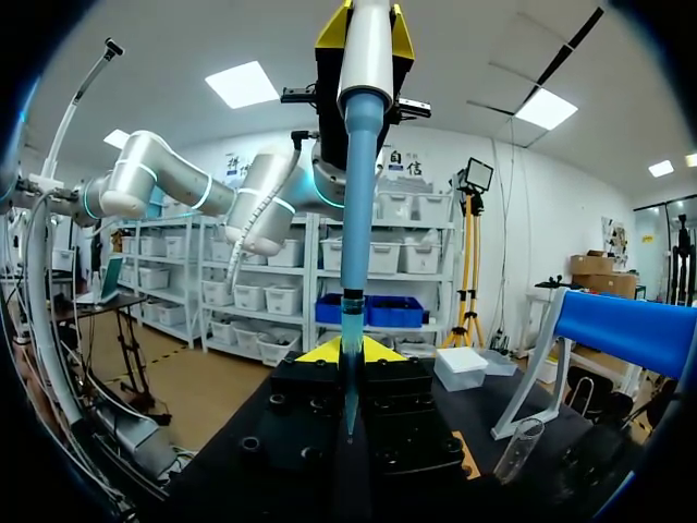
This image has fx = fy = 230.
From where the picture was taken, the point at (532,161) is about 88 in away.
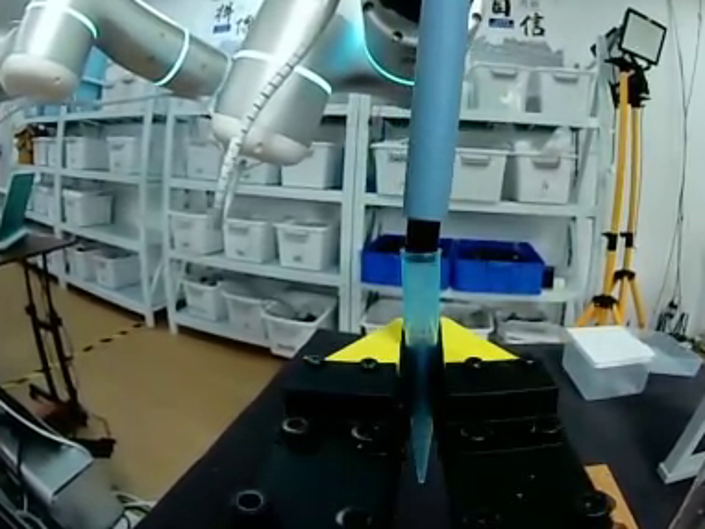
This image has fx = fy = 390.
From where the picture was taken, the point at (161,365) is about 75 in away.
